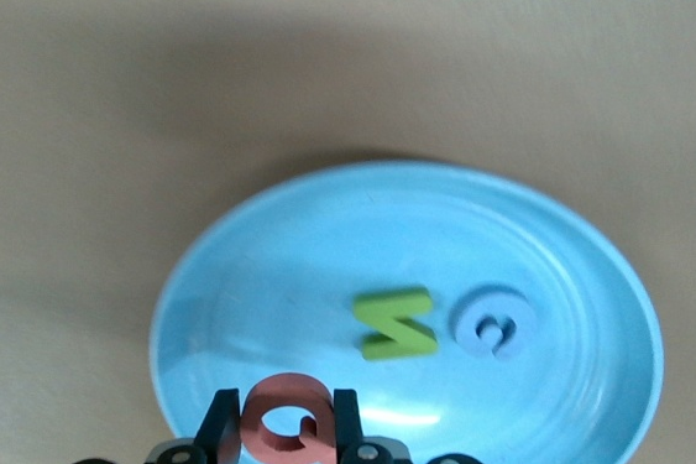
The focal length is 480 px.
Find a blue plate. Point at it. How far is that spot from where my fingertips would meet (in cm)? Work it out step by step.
Where the fingertips would meet: at (285, 416), depth ≈ 16.4 cm
Blue plate: at (255, 307), depth ≈ 19.9 cm
Ahead = object depth - fingertip depth = 19.9 - 16.4 = 3.5 cm
Right of the fingertips ≈ -1.5 cm
Down from the fingertips ≈ -3.3 cm
Total distance = √(ahead² + right² + down²) = √(3.5² + (-1.5)² + (-3.3)²) = 5.0 cm
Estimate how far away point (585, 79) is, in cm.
15.5
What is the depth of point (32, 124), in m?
0.181
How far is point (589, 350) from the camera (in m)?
0.187
